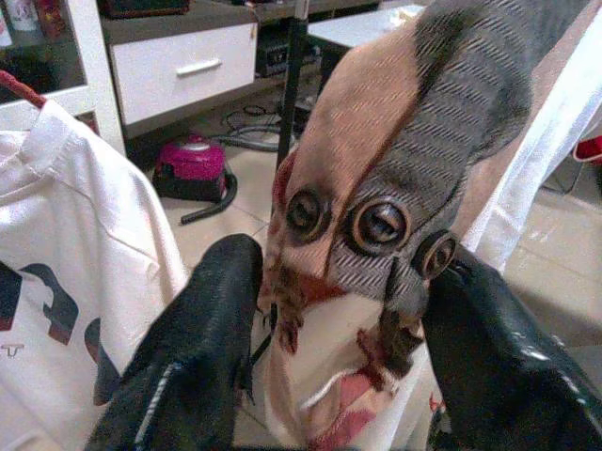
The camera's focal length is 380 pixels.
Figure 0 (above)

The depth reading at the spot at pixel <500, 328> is 2.6 inches.
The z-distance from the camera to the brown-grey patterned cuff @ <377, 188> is 2.9 inches.
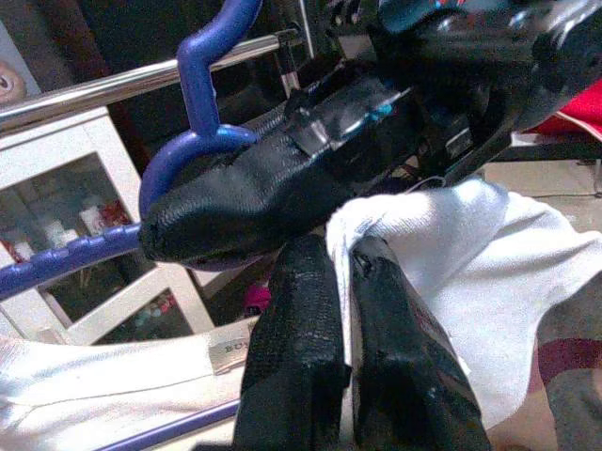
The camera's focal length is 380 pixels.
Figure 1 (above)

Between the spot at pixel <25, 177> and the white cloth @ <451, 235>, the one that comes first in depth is the white cloth @ <451, 235>.
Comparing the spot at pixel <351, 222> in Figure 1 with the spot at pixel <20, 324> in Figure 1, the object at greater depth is the spot at pixel <20, 324> in Figure 1.
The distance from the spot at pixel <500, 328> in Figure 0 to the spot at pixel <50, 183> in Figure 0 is 10.8 inches.
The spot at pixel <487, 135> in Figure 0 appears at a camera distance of 3.0 inches.
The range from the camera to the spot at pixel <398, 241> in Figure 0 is 2.9 inches.
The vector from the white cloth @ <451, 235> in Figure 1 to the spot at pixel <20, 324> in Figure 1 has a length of 34.2 inches.
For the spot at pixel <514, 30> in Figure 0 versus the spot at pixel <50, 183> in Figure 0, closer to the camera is the spot at pixel <514, 30> in Figure 0.
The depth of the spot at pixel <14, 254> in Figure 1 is 30.3 inches.
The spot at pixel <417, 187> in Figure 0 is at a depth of 2.9 inches.
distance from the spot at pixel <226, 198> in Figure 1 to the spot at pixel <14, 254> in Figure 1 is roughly 35.0 inches
